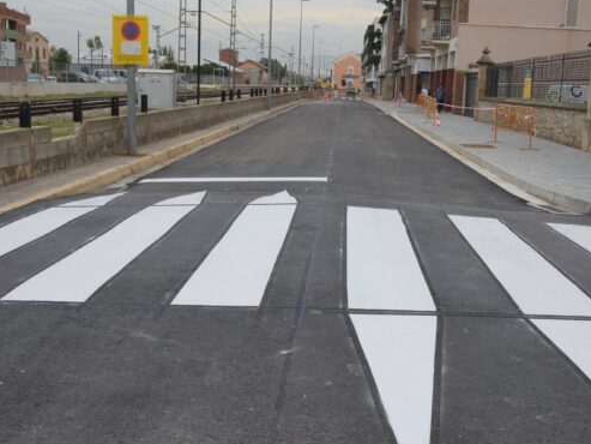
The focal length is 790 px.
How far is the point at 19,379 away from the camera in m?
4.67

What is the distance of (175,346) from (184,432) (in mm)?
1271

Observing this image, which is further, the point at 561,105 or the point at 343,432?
the point at 561,105

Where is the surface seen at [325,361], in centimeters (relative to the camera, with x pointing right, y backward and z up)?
(19, -496, -89)

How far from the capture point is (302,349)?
16.9 ft

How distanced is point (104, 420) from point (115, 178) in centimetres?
1031

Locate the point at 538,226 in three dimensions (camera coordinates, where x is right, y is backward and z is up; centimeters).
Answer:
(305, -974, -5)

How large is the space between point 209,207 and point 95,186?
11.0 feet

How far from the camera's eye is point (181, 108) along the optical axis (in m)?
24.4

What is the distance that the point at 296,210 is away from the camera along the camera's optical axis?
392 inches

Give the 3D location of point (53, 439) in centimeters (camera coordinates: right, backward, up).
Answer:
(-119, -391, -107)

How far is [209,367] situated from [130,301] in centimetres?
153

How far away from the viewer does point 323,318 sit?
5775 millimetres

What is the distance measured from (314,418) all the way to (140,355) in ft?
4.67

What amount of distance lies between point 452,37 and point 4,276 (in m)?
48.9

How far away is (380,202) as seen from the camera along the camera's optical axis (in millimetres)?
10958

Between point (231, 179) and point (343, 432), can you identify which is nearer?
point (343, 432)

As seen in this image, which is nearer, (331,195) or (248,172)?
(331,195)

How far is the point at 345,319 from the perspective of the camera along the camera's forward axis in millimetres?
5751

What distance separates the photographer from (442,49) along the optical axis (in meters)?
59.5

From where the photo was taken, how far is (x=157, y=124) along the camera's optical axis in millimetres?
20966

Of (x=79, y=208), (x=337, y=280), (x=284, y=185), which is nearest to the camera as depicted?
(x=337, y=280)

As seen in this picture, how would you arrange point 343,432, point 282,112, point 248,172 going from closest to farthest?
point 343,432
point 248,172
point 282,112
